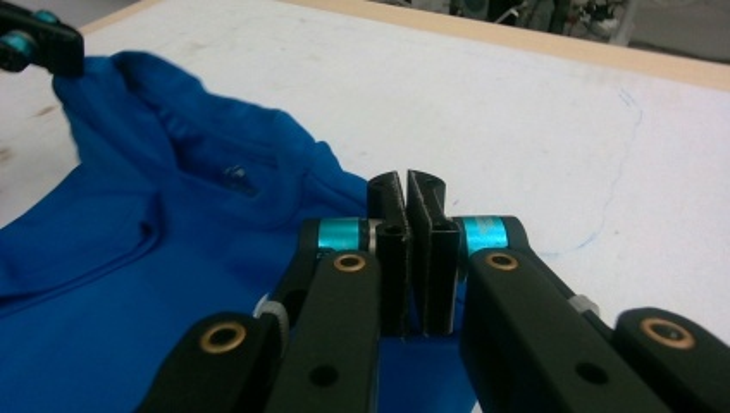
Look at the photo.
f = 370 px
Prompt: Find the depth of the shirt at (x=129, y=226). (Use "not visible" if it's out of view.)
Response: 9.1 in

